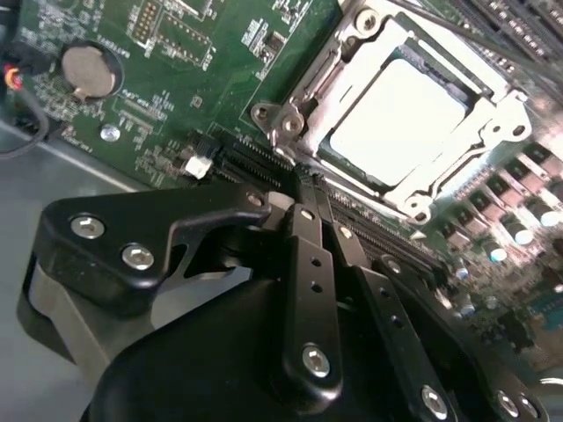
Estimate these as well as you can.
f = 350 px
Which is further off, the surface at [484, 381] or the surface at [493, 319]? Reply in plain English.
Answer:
Of the surface at [484, 381] and the surface at [493, 319], the more remote from the camera is the surface at [493, 319].
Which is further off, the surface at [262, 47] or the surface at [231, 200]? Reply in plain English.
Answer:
Of the surface at [262, 47] and the surface at [231, 200], the more remote from the camera is the surface at [262, 47].
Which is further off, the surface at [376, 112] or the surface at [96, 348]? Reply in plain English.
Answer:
Of the surface at [376, 112] and the surface at [96, 348], the more remote from the camera is the surface at [376, 112].
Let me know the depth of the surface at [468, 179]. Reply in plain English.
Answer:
The camera depth at the surface at [468, 179] is 161 mm.
